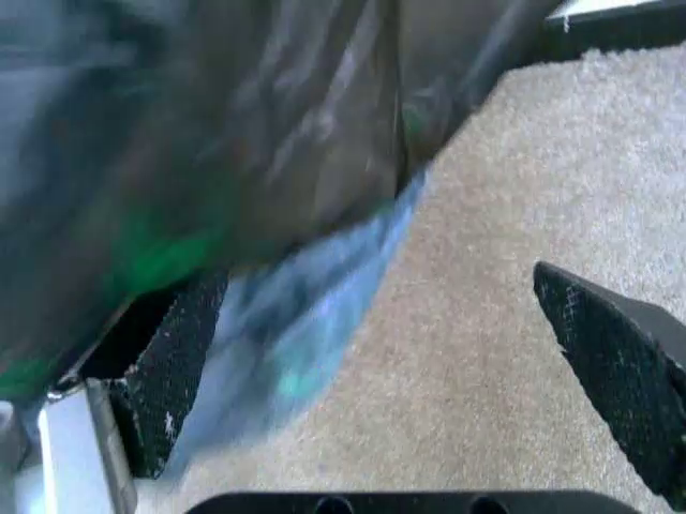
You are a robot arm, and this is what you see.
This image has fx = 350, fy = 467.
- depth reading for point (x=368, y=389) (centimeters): 38.5
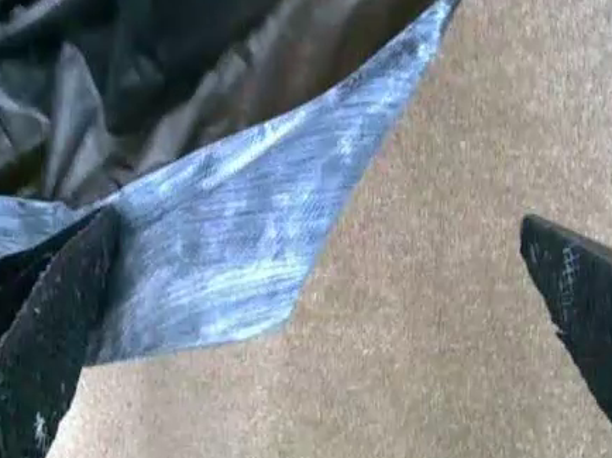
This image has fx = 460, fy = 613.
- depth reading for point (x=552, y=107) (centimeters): 41.7
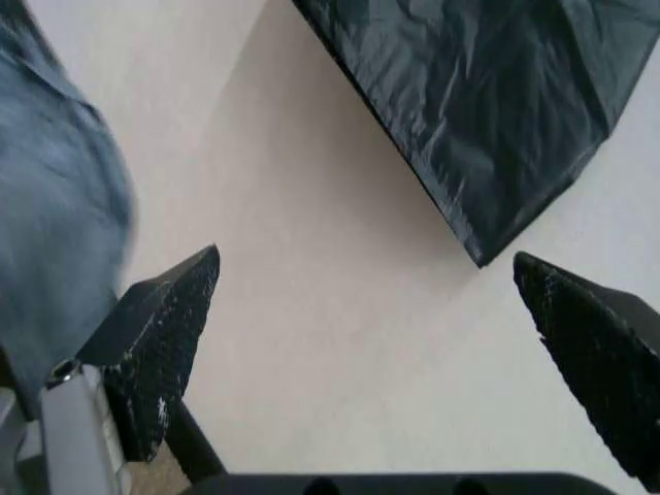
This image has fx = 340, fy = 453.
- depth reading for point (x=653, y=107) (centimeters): 22.9
